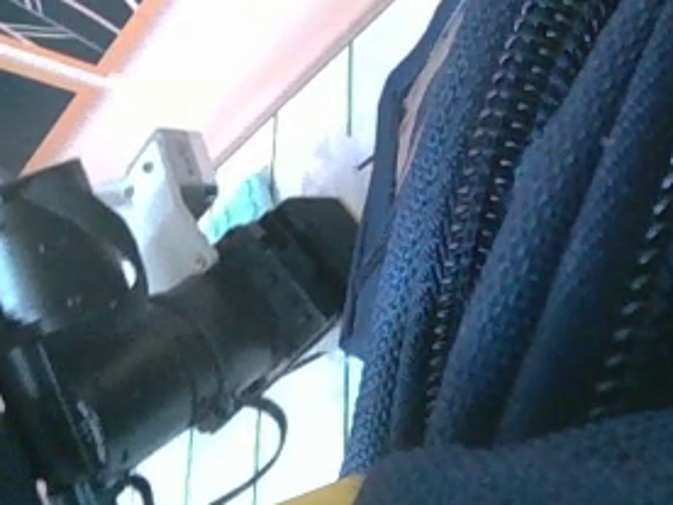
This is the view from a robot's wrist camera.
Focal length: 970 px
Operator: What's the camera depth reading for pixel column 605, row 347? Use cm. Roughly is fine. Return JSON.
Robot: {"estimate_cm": 7}
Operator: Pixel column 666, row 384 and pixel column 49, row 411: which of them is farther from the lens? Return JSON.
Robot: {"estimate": "pixel column 49, row 411"}
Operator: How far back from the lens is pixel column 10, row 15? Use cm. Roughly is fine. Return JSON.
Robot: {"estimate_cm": 66}
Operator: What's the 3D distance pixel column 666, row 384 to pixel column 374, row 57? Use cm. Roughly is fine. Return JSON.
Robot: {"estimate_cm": 52}
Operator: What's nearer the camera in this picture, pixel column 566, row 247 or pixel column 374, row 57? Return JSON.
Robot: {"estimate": "pixel column 566, row 247"}
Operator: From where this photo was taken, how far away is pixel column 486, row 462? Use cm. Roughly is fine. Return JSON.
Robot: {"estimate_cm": 6}
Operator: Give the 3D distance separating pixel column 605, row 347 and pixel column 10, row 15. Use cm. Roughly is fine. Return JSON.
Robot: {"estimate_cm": 65}
